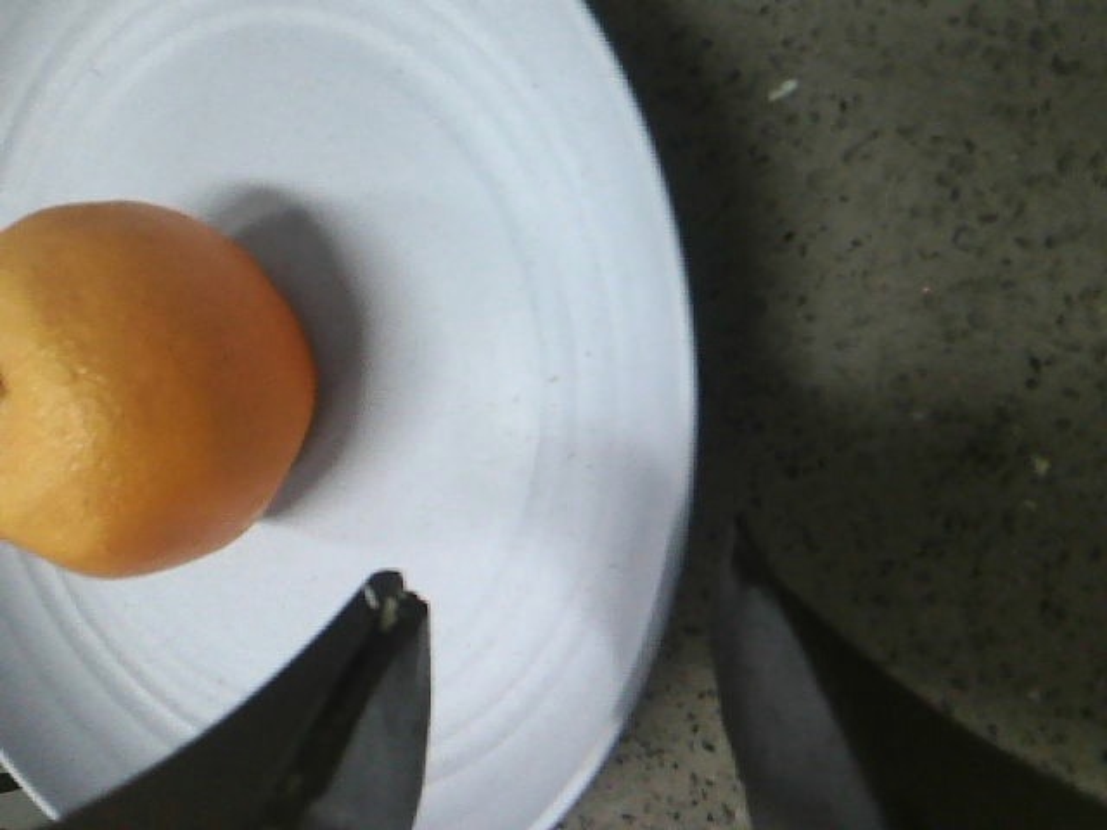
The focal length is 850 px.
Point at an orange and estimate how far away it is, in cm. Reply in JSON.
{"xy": [159, 372], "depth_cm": 14.6}
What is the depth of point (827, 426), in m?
0.15
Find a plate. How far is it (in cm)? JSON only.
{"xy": [436, 168], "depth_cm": 17.2}
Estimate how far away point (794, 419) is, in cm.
15.4
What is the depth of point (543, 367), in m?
0.17
